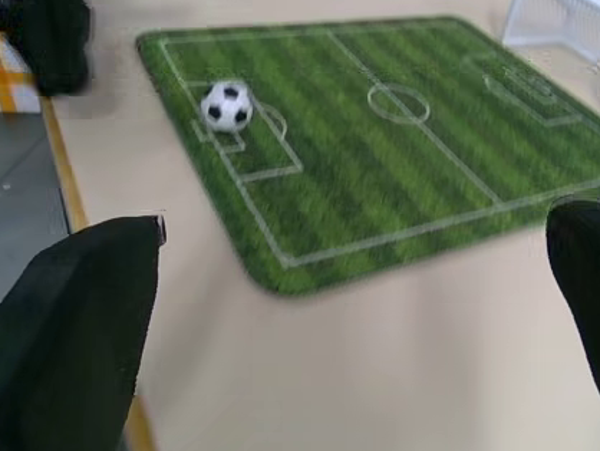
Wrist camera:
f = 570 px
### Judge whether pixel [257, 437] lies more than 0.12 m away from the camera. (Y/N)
Y

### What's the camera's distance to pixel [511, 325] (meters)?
0.194 m

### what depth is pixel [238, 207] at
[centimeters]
22.1 cm

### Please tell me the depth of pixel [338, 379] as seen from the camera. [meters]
0.173 m

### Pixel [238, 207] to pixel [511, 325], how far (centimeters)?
10.9 cm

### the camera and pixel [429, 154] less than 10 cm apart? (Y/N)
N

